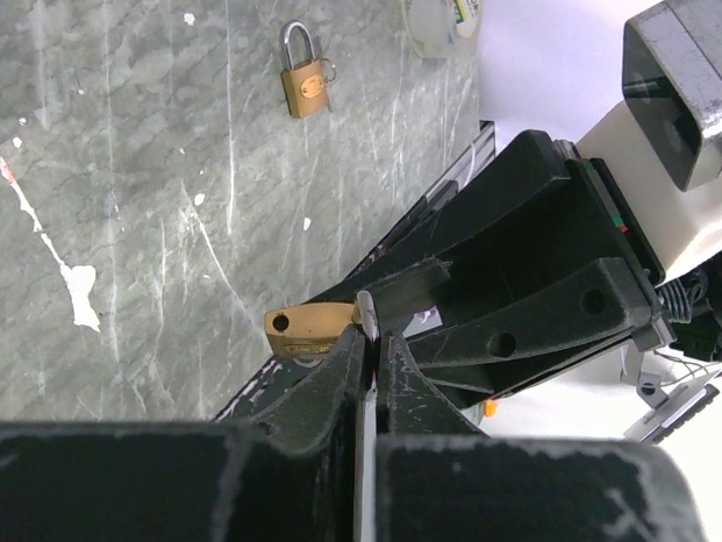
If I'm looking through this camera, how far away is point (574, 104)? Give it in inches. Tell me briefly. Roughly 27.4 inches.
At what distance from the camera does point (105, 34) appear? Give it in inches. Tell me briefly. I'd estimate 9.3 inches.
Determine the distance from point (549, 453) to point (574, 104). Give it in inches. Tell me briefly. My estimate is 30.2 inches.
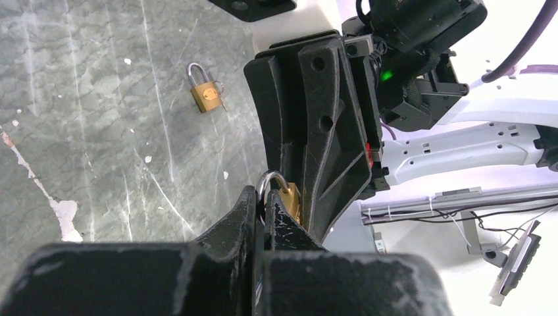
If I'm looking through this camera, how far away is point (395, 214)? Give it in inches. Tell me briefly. Roughly 30.7 inches.
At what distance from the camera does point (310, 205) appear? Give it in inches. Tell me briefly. I'd estimate 6.5 inches.
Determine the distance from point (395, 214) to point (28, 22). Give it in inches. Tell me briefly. My estimate is 31.6 inches.
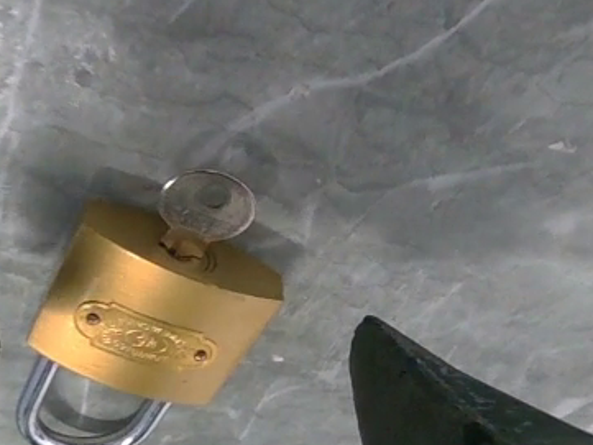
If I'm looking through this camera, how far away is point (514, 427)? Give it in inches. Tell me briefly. Roughly 3.6 inches.
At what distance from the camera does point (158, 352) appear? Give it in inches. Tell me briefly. I'd estimate 6.3 inches.
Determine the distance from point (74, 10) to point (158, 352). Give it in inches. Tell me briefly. My estimate is 3.0 inches.
